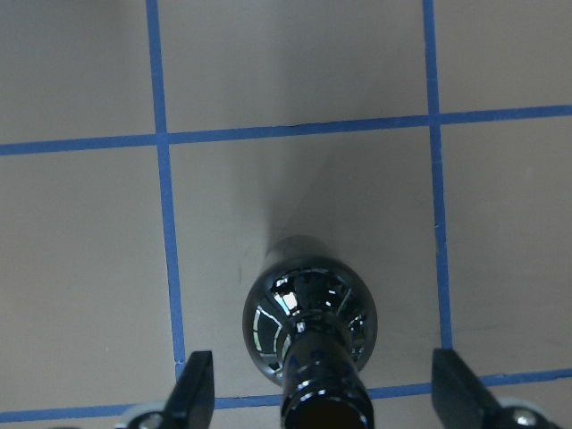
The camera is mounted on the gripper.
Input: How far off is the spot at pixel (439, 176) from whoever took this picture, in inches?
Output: 14.5 in.
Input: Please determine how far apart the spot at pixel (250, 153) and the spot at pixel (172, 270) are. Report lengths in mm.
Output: 125 mm
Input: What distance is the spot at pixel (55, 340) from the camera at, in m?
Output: Estimated at 0.367 m.
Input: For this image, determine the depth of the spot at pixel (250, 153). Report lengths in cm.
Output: Its depth is about 36.3 cm.
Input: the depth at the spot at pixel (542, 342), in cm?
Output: That's 37.6 cm.
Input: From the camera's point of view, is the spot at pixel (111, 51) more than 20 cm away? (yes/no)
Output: Yes
